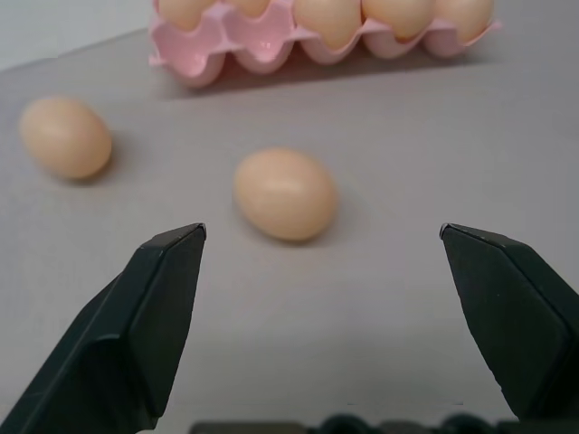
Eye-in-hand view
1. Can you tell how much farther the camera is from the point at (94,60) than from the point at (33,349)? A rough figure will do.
5 inches
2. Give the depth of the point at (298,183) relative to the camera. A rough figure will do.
6 inches
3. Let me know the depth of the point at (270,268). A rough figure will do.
6 inches
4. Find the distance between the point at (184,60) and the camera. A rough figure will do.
9 inches
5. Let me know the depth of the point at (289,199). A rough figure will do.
6 inches
